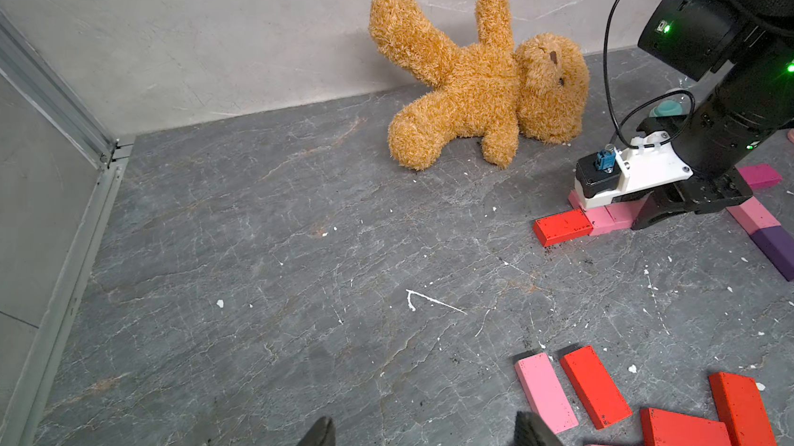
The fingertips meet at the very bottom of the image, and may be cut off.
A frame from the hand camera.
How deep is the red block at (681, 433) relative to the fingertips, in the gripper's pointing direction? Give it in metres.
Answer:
The red block at (681, 433): 0.102m.
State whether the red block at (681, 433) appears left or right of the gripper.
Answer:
Right!
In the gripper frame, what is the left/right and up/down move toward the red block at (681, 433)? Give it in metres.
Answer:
Shift 0.200m right and 0.141m down.
